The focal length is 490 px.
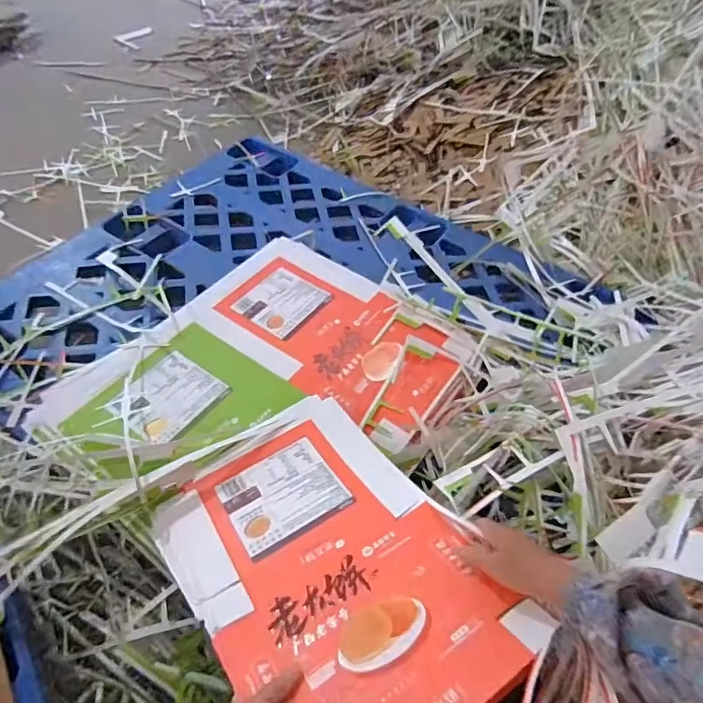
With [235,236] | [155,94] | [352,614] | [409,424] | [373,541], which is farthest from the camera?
[155,94]

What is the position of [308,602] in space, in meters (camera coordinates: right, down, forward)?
(-0.049, 0.290, 0.558)

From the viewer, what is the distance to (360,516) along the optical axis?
0.657 meters

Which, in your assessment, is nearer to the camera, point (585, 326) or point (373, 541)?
point (373, 541)

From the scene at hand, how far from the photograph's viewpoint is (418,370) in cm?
91.9

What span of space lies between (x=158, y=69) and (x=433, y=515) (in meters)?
2.175

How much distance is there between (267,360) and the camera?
894 mm

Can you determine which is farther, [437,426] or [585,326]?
[585,326]

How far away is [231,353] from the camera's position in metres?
0.902

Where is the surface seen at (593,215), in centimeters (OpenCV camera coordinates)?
(62.7, -35.0, 130.2)

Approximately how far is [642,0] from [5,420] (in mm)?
2077

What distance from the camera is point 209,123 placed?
5.778 feet

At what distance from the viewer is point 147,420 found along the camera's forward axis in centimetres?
80.7

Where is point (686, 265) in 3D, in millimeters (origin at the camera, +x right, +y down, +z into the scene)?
(816, -209, 1227)

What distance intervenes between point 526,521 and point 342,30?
1.823m

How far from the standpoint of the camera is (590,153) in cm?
133.8

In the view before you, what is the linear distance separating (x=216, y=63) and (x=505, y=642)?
229.7 centimetres

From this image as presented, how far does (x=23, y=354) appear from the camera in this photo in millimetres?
912

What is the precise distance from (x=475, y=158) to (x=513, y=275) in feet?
1.732

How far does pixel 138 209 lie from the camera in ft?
3.956

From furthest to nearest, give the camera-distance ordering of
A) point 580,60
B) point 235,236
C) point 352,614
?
point 580,60 > point 235,236 > point 352,614

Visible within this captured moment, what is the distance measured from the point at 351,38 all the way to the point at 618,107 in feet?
3.238

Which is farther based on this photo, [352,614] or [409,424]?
[409,424]
